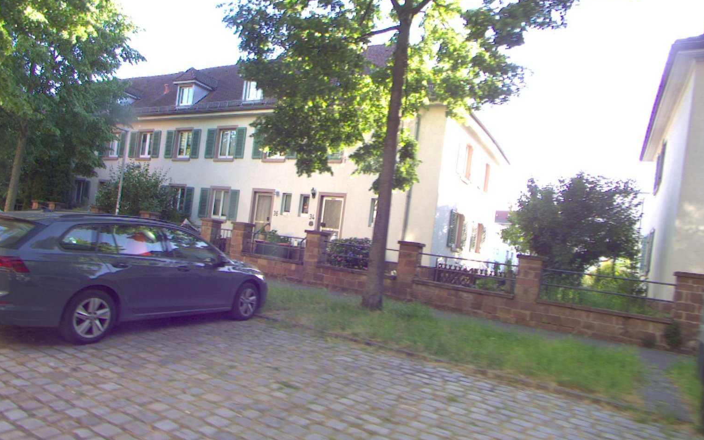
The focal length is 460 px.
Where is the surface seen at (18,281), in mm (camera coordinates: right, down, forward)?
(-3332, 591, 4367)

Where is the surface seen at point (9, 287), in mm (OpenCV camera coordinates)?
(-3406, 637, 4342)

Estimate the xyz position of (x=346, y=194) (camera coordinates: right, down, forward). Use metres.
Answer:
(-0.22, -0.92, 17.78)

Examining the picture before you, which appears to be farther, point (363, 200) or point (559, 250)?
point (363, 200)

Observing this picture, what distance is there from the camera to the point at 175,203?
24616 mm

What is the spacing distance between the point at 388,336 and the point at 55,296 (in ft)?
14.3

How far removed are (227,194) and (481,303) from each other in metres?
13.8

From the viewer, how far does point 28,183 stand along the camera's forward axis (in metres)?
22.1

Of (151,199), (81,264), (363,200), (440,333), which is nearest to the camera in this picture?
(81,264)

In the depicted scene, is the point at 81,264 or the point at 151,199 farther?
the point at 151,199

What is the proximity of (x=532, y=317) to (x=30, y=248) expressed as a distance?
9701 mm

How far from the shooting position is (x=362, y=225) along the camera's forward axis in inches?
683

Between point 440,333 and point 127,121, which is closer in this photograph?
point 440,333

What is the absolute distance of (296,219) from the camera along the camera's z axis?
18.8m

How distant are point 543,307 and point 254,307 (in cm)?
664

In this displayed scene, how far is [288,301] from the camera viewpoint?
8.71m

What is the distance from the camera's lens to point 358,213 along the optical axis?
1747cm

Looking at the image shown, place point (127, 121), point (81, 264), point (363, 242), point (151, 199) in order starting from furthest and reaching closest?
point (127, 121) → point (151, 199) → point (363, 242) → point (81, 264)

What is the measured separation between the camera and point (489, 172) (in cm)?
2211

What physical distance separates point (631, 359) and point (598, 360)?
1.76 ft

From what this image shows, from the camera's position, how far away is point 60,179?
2238 centimetres

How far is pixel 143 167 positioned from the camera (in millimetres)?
23852

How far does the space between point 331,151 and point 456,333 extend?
5098 millimetres
